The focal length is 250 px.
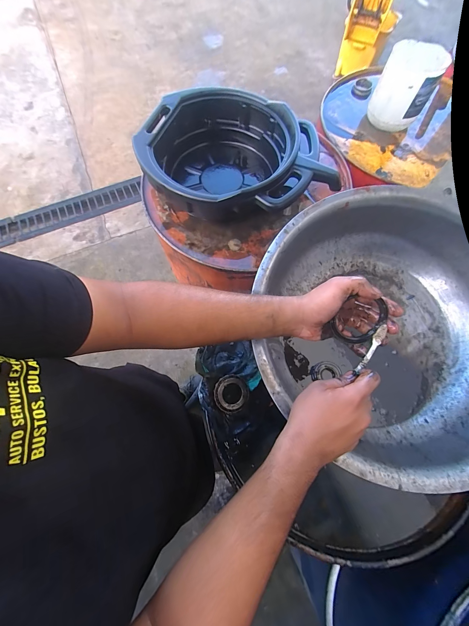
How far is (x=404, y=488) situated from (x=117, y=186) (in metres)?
2.225

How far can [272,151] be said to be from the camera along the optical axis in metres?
0.741

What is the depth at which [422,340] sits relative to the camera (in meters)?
0.562

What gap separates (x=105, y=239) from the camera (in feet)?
5.559

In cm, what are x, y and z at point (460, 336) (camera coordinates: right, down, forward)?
(48.8, 5.0, 54.5)

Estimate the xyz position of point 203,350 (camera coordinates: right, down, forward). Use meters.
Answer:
(-0.062, 0.074, 0.500)

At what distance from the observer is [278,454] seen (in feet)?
0.946

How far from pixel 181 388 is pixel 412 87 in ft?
4.598

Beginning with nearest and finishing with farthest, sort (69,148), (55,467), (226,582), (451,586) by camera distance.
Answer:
(55,467), (226,582), (451,586), (69,148)

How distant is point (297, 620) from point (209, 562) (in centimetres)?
144.6

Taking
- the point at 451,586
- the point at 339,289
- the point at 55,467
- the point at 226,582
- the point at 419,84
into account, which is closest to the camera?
the point at 55,467

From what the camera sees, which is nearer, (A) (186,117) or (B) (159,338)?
(B) (159,338)

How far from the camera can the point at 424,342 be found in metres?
0.561

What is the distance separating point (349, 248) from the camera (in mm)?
596

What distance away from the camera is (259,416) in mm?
504

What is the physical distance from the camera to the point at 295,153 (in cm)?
59.2

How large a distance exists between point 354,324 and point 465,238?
1.142 feet

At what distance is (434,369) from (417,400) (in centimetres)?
8.1

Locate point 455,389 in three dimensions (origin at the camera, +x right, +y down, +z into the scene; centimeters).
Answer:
(44.8, 15.5, 51.1)

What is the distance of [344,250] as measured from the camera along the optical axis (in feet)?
1.956

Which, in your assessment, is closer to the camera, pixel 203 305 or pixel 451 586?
pixel 203 305

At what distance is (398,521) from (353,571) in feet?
0.935

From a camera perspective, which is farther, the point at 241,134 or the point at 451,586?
the point at 241,134
